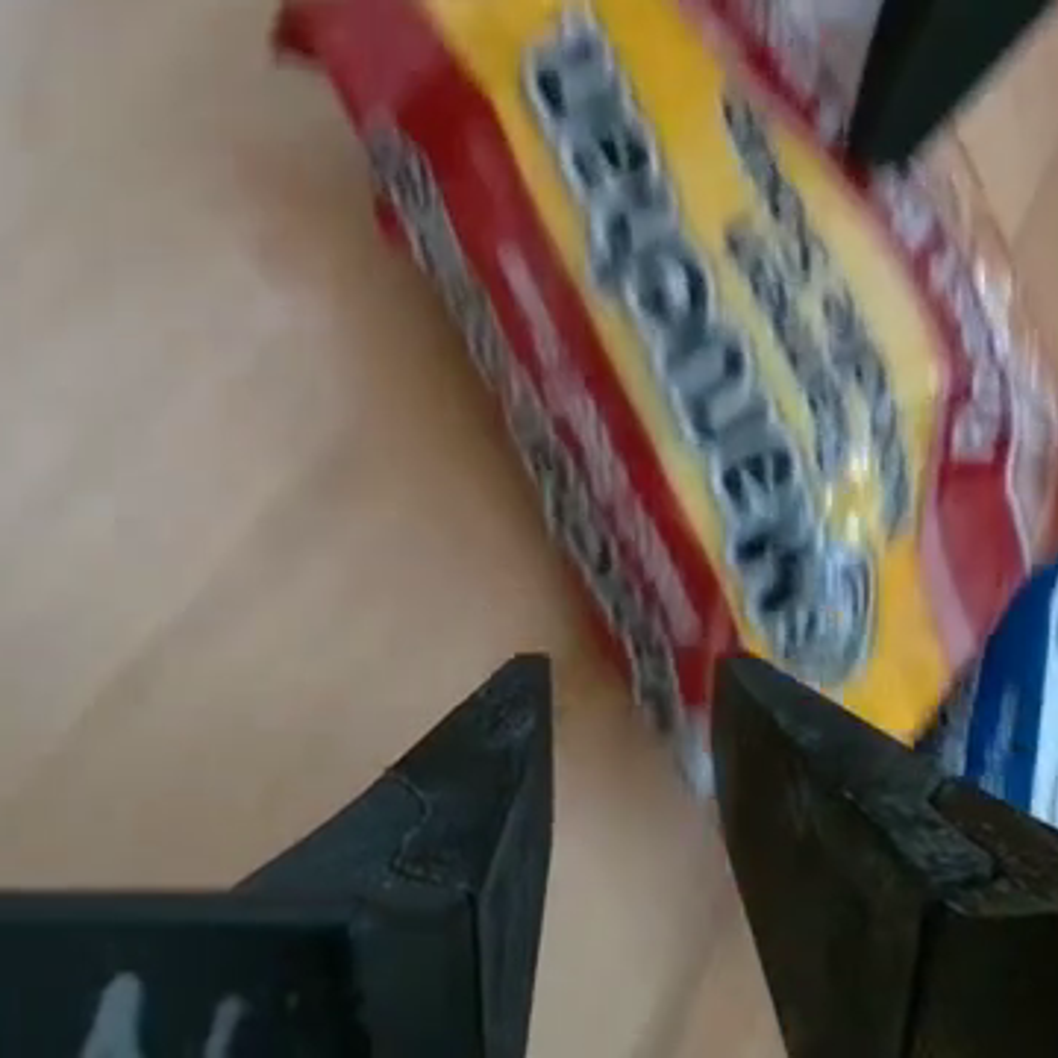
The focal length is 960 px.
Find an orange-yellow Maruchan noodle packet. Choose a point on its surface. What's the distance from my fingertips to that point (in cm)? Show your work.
Where the fingertips would meet: at (633, 704), depth: about 11.0 cm
Orange-yellow Maruchan noodle packet: at (777, 454), depth: about 12.9 cm
Ahead = object depth - fingertip depth = 12.9 - 11.0 = 1.9 cm
Right of the fingertips: about 2.1 cm
Down from the fingertips: about -3.0 cm
Straight-line distance = sqrt(ahead^2 + right^2 + down^2) = sqrt(1.9^2 + 2.1^2 + (-3.0)^2) = 4.1 cm
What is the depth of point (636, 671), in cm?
13.9
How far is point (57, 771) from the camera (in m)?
0.107
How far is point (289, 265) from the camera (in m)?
0.134
